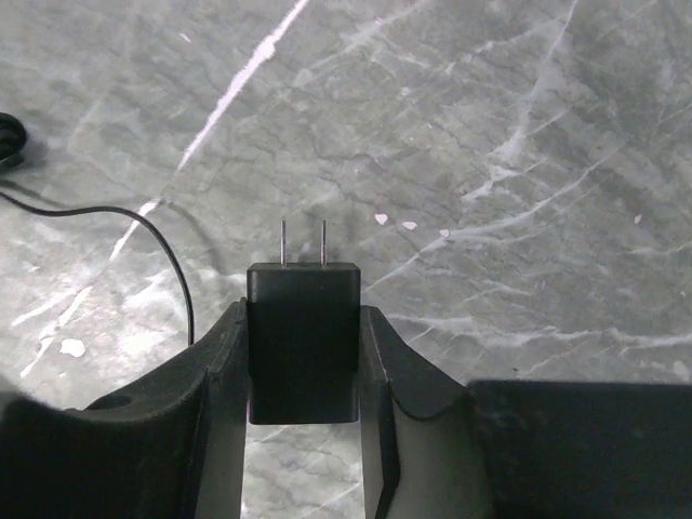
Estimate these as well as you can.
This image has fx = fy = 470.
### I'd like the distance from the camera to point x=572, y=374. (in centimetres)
18.3 centimetres.

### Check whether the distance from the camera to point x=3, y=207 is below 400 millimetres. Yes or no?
Yes.

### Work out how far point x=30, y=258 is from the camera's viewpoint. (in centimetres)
16.4 centimetres.

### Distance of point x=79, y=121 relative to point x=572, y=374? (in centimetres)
20.5 centimetres.

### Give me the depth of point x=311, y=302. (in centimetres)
14.2 centimetres.

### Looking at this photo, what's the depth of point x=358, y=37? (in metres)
0.167 metres.

